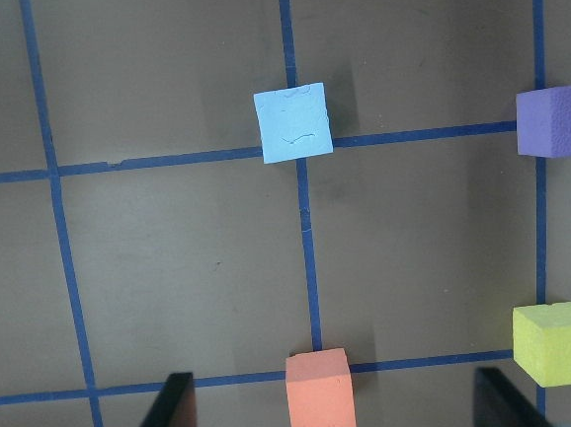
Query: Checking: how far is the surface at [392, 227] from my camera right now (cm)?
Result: Around 46.2 centimeters.
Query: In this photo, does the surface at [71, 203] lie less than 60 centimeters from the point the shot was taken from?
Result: yes
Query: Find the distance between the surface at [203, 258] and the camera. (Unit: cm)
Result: 47.1 centimeters, roughly.
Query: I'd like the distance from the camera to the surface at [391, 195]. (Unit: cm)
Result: That's 45.7 centimeters.
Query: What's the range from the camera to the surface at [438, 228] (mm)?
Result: I'd estimate 461 millimeters.
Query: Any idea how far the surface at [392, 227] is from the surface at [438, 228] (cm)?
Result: ~4.6 centimeters
